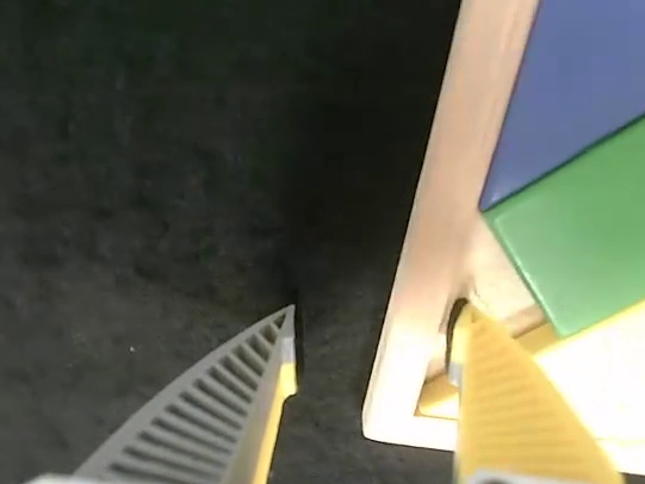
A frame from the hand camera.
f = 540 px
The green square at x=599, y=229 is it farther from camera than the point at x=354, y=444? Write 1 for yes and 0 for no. 0
